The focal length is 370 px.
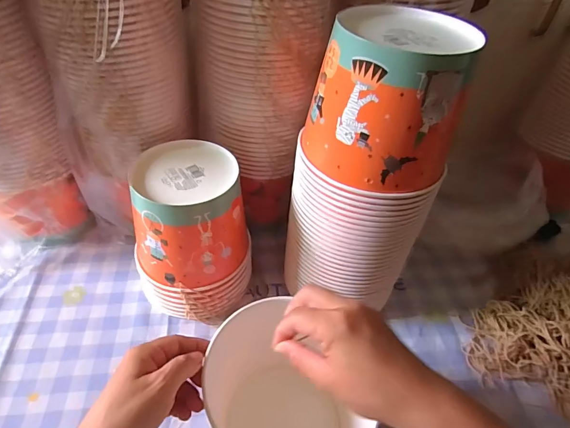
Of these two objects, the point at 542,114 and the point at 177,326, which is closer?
the point at 177,326

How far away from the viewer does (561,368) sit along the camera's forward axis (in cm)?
50.6

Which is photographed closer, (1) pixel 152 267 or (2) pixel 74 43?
(2) pixel 74 43

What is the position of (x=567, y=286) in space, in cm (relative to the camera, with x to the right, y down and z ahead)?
(39.0, 10.0, 54.4)

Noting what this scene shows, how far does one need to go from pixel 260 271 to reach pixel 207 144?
227 millimetres

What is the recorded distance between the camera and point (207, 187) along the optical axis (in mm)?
439

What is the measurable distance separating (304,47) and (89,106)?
273mm

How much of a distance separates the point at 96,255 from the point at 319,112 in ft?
1.462

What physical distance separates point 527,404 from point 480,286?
182 mm

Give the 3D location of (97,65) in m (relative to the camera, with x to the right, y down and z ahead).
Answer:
(-0.212, -0.167, 0.410)

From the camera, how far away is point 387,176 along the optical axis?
371 millimetres

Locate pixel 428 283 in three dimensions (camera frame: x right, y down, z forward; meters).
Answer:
(0.225, 0.109, 0.607)

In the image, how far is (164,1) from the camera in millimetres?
418

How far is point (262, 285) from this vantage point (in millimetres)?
578

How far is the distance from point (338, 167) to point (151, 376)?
0.836 ft

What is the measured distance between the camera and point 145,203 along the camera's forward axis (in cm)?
41.8

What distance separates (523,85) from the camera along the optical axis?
0.715 metres

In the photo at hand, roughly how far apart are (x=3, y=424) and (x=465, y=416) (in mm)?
480

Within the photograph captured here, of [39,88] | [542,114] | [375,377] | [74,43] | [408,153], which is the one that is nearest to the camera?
[375,377]

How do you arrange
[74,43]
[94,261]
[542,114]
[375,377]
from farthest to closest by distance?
[542,114] > [94,261] > [74,43] > [375,377]

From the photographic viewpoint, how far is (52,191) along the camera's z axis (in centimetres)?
53.8

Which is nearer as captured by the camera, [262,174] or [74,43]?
[74,43]

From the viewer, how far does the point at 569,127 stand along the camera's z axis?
62.6 centimetres
